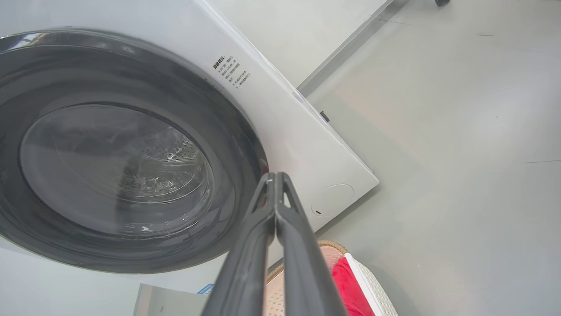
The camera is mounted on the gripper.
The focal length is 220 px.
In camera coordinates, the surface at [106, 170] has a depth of 16.8 inches.
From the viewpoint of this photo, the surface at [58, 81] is 11.5 inches away.
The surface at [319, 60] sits 39.5 inches from the camera.
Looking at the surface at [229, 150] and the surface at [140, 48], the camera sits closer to the surface at [140, 48].
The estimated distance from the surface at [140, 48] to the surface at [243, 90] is 5.7 inches.
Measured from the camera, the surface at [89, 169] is 16.4 inches away.
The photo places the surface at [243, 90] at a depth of 14.6 inches.
